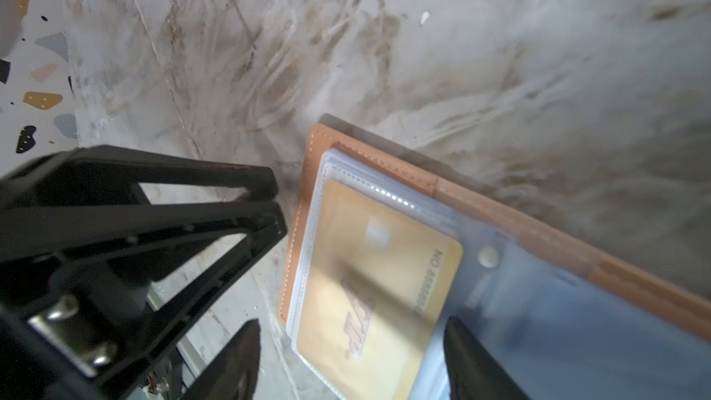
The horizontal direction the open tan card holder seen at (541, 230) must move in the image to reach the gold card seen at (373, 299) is left.
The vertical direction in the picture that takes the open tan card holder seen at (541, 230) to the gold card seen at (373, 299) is down.
